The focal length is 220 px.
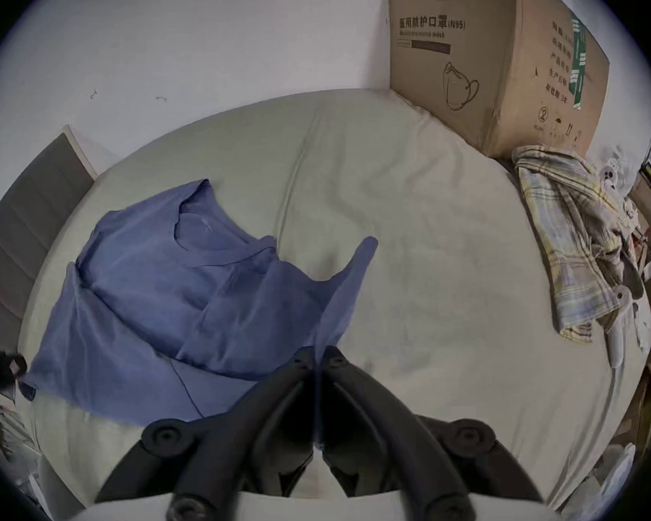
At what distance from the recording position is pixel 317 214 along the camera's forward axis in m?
0.25

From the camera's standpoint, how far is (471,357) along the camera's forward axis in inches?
5.86

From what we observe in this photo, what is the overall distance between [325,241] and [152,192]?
409mm

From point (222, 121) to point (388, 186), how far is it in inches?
24.55

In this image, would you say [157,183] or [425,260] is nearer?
[425,260]

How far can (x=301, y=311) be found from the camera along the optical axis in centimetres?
18.2

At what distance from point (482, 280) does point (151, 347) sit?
36.3 cm

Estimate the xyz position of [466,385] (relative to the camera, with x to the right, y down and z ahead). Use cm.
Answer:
(11.9, 10.4, 13.6)

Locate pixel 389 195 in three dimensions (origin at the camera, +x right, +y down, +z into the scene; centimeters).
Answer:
(8.4, -8.4, 26.6)

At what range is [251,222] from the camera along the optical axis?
0.25m

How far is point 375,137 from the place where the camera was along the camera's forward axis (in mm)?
369

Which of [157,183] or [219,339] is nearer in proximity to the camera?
[219,339]

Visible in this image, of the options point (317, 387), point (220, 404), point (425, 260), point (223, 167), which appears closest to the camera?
point (317, 387)

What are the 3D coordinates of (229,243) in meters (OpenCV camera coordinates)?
(-0.111, -0.020, 0.231)

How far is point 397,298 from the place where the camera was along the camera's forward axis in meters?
0.19

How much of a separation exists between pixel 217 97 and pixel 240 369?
36.70 inches

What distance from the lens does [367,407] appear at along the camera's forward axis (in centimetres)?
6.1

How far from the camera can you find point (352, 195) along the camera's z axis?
0.27 metres

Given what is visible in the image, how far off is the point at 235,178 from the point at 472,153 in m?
0.46

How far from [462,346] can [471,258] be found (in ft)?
0.33

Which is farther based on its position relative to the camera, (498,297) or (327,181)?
(327,181)

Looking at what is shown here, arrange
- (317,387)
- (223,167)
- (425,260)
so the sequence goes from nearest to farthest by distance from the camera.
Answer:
(317,387) → (425,260) → (223,167)

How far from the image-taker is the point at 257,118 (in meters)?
0.51
